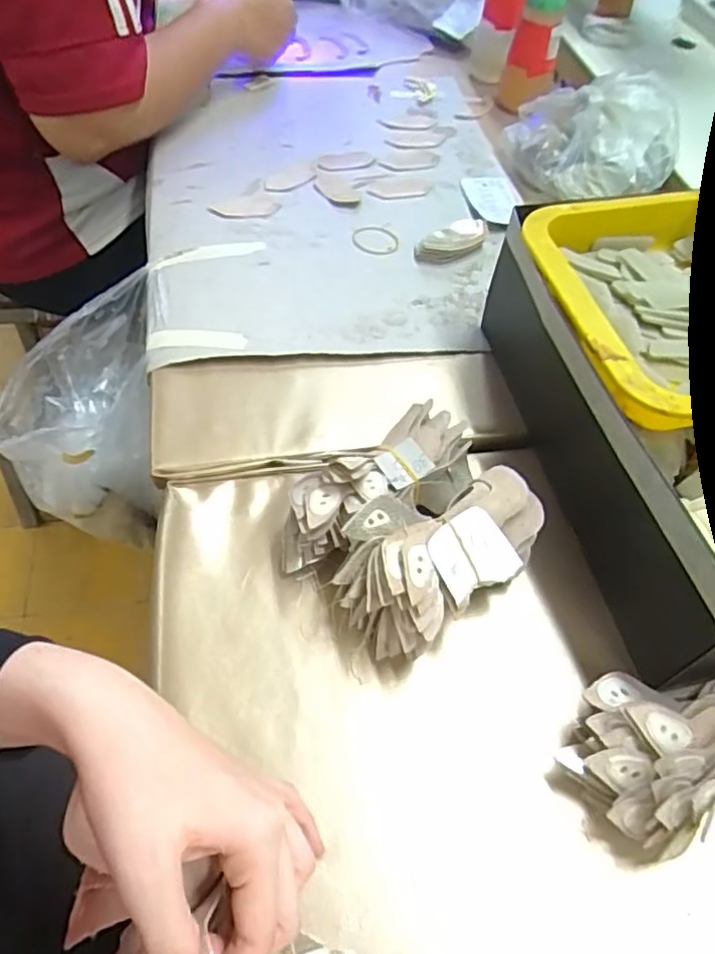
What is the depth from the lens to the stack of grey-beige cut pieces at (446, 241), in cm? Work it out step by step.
Opposite edges: (416, 260), (486, 226)
True span across the view ≈ 7.6 cm
Apparent span = √((486 - 416)² + (260 - 226)²) = 78 px
Focal length ≈ 640 px
Distance = focal length · true span / apparent span = 640 · 7.6 / 78 = 62.4 cm
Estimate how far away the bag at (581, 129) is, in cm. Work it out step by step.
Opposite edges: (503, 136), (679, 136)
True span across the view ≈ 18.4 cm
Apparent span = 679 - 503 = 176 px
Distance = focal length · true span / apparent span = 640 · 18.4 / 176 = 66.9 cm
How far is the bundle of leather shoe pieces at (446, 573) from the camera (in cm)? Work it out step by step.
Opposite edges: (349, 626), (527, 483)
True span across the view ≈ 14.3 cm
Apparent span = √((527 - 349)² + (626 - 483)²) = 228 px
Distance = focal length · true span / apparent span = 640 · 14.3 / 228 = 40.1 cm
